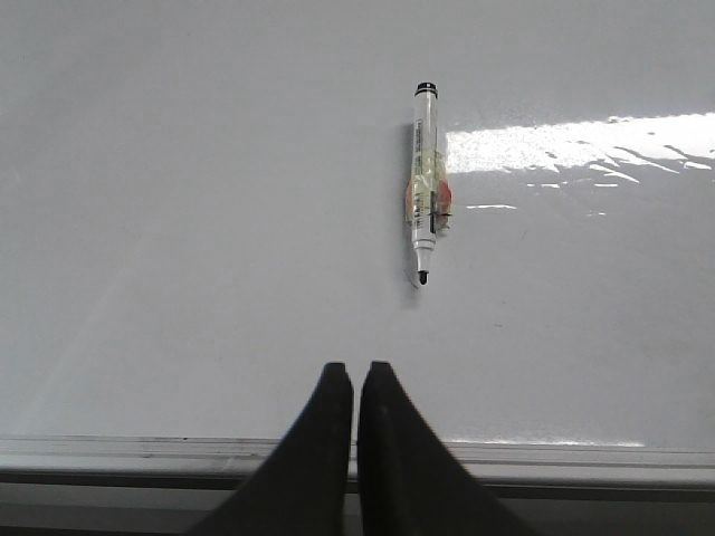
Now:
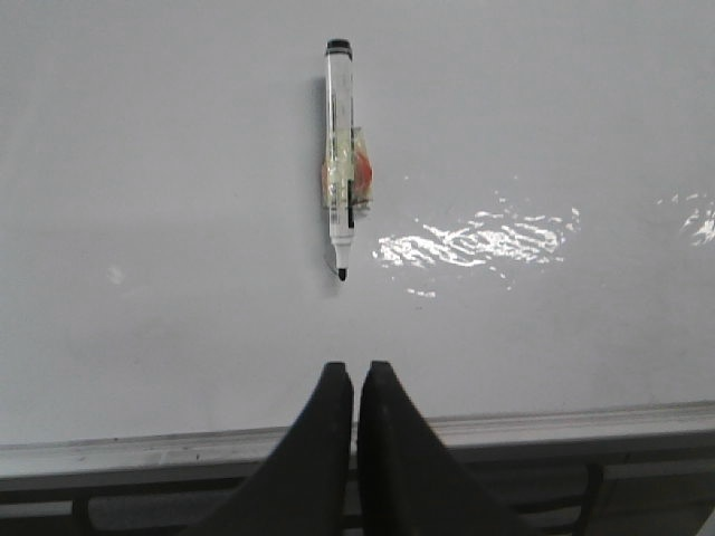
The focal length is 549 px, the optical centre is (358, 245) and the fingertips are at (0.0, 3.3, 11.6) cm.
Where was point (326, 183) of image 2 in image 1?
[410, 199]
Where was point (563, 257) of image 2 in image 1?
[651, 280]
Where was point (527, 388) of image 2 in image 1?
[619, 418]
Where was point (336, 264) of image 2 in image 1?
[417, 270]
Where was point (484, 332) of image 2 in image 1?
[569, 353]
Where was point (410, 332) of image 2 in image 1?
[490, 349]
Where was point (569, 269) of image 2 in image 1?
[657, 293]
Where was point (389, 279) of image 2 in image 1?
[468, 296]
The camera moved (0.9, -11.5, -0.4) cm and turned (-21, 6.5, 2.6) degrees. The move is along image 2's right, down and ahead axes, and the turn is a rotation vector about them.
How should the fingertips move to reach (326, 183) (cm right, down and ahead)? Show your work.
In image 1: (410, 199)
Lens distortion: small
Corrected for the turn = (410, 199) rotated by (21, -6.5, -2.6) degrees = (342, -21)
Shift in y = -21 - 183 = -204 px
Pixels from centre = -21 - 245 = -266 px
Depth = (focal length × move down - pixels from centre × move ahead) / shift = (549 × (-11.5) - (-266) × (-0.4)) / (-204) = (-6313.5 - 106.4) / (-204) = -6419.9 / (-204) = 31.5 cm
Right of the camera = (x - centre x) × depth / focal length = (326 - 358) × 31.5 / 549 = -1.8 cm
Down from the camera = (y - centre y) × depth / focal length = (183 - 245) × 31.5 / 549 = -3.6 cm
Offset = (right, down, depth) - fingertips = (-1.8, -3.6, 31.5) - (0.0, 3.3, 11.6) = (-1.8, -6.9, 19.9) cm
Would closing now pinch that exact spot? no
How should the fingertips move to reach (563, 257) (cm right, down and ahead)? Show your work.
In image 1: (651, 280)
Lens distortion: small
Corrected for the turn = (651, 280) rotated by (21, -6.5, -2.6) degrees = (583, 65)
Shift in y = 65 - 257 = -192 px
Pixels from centre = 65 - 245 = -180 px
Depth = (focal length × move down - pixels from centre × move ahead) / shift = (549 × (-11.5) - (-180) × (-0.4)) / (-192) = (-6313.5 - 72) / (-192) = -6385.5 / (-192) = 33.3 cm
Right of the camera = (x - centre x) × depth / focal length = (563 - 358) × 33.3 / 549 = 12.4 cm
Down from the camera = (y - centre y) × depth / focal length = (257 - 245) × 33.3 / 549 = 0.7 cm
Offset = (right, down, depth) - fingertips = (12.4, 0.7, 33.3) - (0.0, 3.3, 11.6) = (12.4, -2.6, 21.7) cm
Would closing now pinch that exact spot? no
